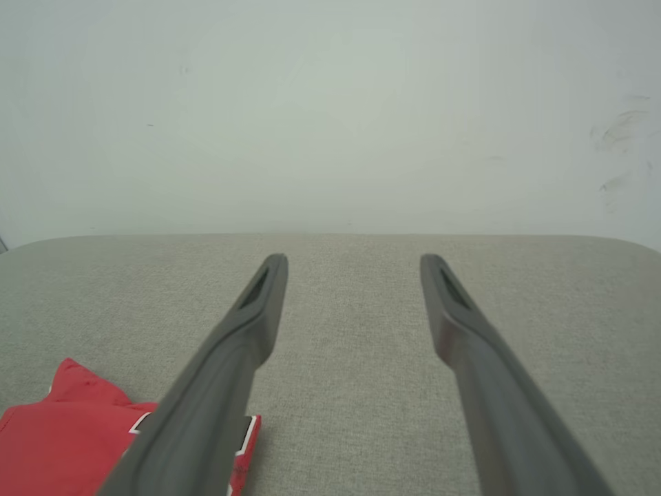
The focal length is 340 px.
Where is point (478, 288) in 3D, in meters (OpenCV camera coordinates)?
(0.164, 0.045, 0.363)

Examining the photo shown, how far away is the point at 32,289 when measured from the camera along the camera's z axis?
471 millimetres

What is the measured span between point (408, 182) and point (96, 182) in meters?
0.696

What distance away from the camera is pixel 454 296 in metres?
0.088

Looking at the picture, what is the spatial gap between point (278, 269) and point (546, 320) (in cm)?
31.9

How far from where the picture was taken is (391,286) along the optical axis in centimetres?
38.7

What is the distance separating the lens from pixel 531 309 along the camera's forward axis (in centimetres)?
33.0

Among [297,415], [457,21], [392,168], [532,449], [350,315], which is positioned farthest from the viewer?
[392,168]

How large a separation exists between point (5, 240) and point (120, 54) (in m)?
0.717

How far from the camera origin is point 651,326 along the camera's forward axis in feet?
0.969

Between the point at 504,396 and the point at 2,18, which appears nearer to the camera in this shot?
the point at 504,396

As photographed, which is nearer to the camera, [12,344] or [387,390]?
[387,390]

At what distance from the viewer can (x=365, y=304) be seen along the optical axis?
0.362m

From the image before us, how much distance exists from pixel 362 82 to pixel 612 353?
1.655 ft

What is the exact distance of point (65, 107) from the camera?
696 millimetres

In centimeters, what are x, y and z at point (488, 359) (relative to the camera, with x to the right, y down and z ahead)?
(3.4, 2.4, 6.9)

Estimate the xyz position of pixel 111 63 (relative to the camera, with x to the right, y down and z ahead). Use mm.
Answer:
(-406, -343, 630)

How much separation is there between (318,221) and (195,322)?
1.255 ft

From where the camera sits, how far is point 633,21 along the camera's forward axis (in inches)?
16.90

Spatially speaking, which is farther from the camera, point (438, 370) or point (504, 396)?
point (438, 370)

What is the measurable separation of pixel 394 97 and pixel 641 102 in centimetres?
38.6

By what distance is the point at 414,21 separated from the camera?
49.9 cm

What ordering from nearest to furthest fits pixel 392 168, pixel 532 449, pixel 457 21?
pixel 532 449, pixel 457 21, pixel 392 168
